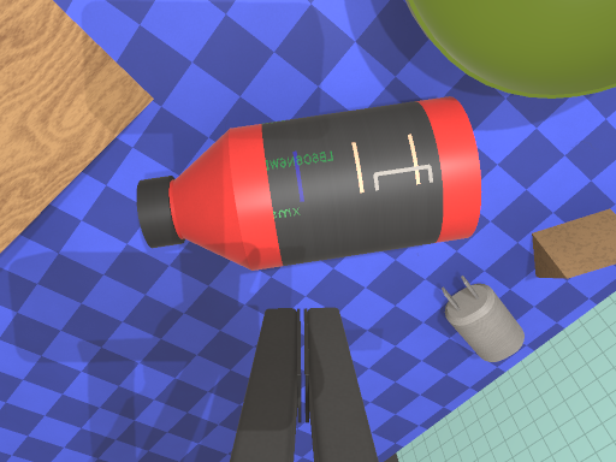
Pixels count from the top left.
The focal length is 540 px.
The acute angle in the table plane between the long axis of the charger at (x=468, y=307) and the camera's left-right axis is 53°.
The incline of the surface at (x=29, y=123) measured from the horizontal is 20°.
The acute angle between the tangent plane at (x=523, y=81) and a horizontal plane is 82°.
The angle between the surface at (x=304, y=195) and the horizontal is 27°.
